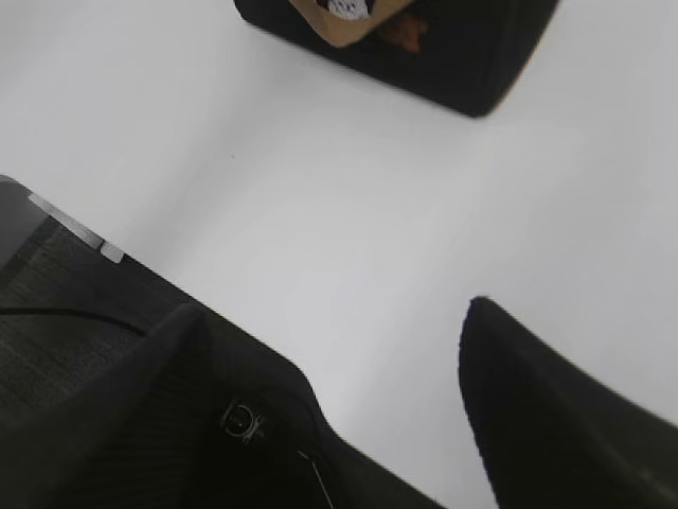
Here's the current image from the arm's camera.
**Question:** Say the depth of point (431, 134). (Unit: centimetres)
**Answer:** 43.1

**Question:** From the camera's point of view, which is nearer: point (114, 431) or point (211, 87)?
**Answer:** point (114, 431)

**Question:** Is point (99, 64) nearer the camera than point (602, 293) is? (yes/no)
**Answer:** No

